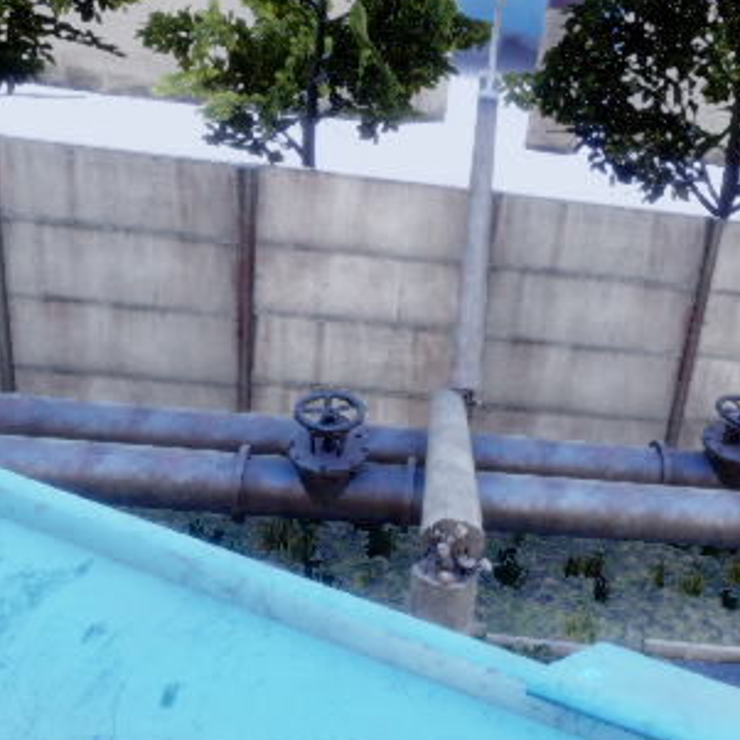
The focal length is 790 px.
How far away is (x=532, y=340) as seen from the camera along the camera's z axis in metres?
10.2

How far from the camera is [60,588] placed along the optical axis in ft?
12.5

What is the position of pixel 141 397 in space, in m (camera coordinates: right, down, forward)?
(-2.84, 0.33, 10.87)

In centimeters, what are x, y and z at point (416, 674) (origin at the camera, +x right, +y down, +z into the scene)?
(21, 123, 325)

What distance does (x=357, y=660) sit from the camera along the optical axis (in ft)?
11.0

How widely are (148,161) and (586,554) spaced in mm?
6829

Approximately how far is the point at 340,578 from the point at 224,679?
16.8 feet

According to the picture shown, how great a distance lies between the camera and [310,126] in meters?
15.6

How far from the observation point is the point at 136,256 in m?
10.1

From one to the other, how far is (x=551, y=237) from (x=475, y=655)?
730 cm

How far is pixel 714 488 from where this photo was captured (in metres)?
8.39

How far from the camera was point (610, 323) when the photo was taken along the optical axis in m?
9.98

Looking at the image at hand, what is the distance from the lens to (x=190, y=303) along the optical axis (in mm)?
10300

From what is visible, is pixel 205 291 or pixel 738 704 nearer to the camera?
pixel 738 704

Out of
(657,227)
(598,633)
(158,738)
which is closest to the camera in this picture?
(158,738)

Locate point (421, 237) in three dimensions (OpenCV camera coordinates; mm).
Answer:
(699, -1666, 9806)

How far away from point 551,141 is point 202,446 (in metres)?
62.2

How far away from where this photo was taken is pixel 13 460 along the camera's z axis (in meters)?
7.92

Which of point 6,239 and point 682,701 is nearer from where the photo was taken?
point 682,701

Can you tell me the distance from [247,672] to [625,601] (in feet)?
19.3

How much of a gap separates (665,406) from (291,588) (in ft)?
26.4

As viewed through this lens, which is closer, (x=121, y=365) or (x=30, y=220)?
(x=30, y=220)

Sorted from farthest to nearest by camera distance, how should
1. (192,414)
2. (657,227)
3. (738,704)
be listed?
(657,227)
(192,414)
(738,704)
